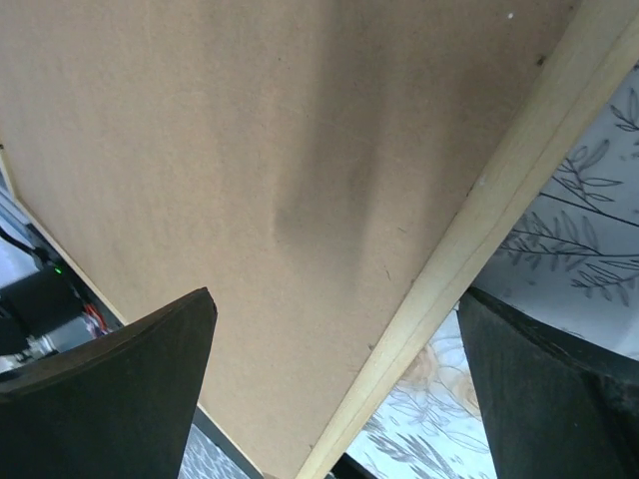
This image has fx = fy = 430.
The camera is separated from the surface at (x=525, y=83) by 99 millimeters.
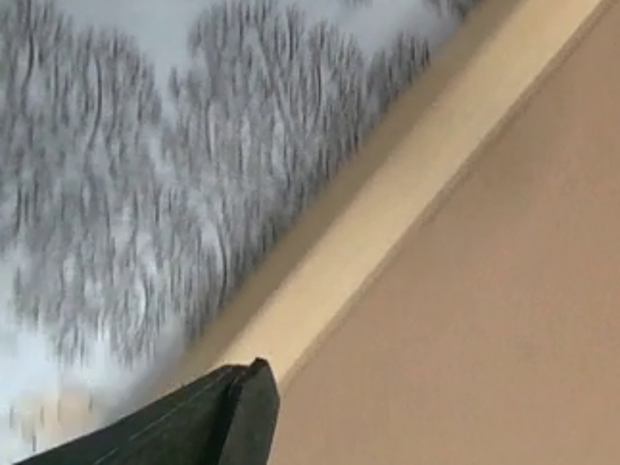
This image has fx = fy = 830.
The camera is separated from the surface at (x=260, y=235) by 189 millimeters.
